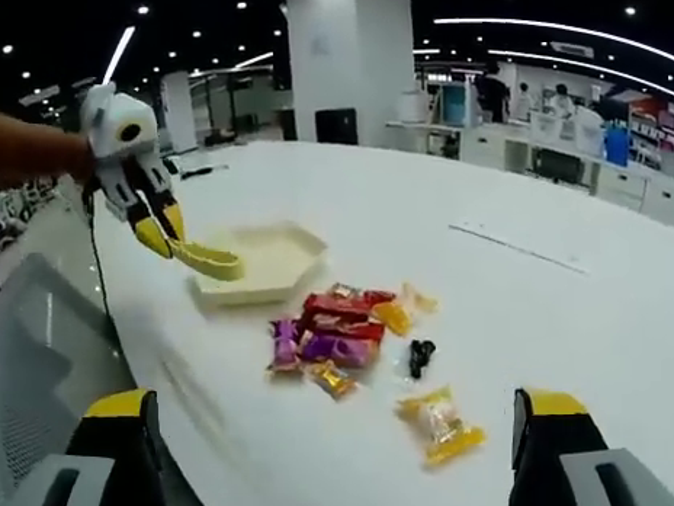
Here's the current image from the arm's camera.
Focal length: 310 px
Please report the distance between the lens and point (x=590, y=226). 22.2 inches
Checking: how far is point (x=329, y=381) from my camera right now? 10.8 inches
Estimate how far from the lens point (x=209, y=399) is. 10.3 inches
